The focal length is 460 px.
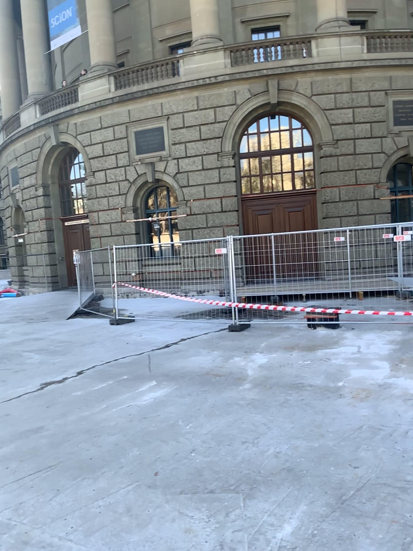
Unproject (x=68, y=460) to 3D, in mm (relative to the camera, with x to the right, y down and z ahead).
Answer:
(-1075, 1502, 3582)

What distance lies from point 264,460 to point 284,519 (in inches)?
29.2

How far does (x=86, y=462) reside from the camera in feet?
11.6

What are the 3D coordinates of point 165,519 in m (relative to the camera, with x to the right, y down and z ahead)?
(-0.24, 1.49, 2.73)

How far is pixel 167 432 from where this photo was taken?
4070 mm

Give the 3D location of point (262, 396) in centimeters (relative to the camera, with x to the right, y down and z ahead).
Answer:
(62, 138, 495)

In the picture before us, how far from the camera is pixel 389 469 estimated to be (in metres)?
3.21

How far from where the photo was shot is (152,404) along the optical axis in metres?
4.86

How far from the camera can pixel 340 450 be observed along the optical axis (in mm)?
3551

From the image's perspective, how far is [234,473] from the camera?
3248mm

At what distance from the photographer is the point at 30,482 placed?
327cm

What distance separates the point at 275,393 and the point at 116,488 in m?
2.34

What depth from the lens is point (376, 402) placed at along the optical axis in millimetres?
4559

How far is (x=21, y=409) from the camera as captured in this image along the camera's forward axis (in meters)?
4.93
